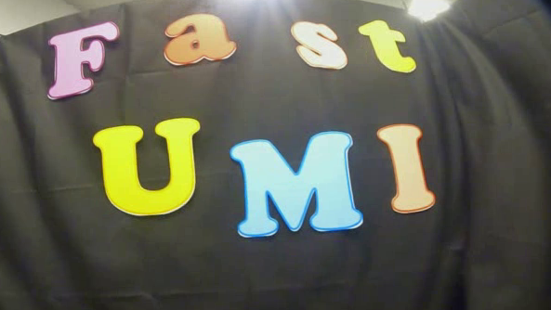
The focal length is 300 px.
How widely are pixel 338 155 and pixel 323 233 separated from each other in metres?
0.258

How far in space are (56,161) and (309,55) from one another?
2.955 ft

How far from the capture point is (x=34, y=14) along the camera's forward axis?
1427 millimetres

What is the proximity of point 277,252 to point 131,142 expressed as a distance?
1.869 feet

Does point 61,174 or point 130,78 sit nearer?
point 61,174

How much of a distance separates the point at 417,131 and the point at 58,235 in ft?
3.920

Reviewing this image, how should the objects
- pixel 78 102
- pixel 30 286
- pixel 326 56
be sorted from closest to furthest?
1. pixel 30 286
2. pixel 78 102
3. pixel 326 56

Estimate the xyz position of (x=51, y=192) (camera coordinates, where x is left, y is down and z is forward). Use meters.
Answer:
(0.652, 0.102, 0.716)

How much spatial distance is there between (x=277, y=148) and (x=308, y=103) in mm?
192

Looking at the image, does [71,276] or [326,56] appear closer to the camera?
[71,276]

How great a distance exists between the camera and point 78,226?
2.377 feet

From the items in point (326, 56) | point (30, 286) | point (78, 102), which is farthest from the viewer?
point (326, 56)

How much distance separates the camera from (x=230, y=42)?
0.964m

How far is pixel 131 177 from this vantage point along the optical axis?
81.5 centimetres

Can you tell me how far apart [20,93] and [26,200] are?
0.437 meters

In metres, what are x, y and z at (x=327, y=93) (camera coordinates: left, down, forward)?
(-0.172, -0.224, 0.941)

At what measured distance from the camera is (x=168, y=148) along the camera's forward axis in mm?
857

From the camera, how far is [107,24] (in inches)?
36.12

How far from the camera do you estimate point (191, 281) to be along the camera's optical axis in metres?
0.769

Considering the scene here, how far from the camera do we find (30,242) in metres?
0.645

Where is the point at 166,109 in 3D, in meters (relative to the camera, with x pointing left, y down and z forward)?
(0.322, -0.168, 0.892)

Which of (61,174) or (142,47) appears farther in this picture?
(142,47)

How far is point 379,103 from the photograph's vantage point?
0.946m
